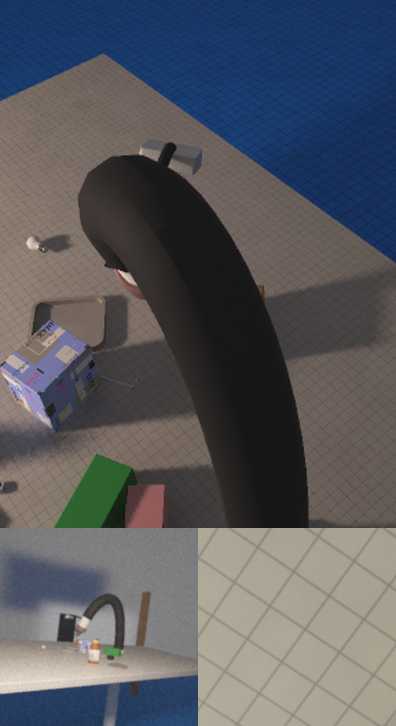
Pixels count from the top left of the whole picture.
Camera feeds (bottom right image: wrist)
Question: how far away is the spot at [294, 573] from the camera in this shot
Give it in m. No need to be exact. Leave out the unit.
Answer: 0.21

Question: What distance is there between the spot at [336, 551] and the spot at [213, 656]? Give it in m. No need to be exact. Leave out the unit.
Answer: 0.05

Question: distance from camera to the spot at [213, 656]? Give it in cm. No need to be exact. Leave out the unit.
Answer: 22

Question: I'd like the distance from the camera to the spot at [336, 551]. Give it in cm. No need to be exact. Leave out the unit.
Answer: 21

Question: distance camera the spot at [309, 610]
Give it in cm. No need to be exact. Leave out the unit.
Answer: 21

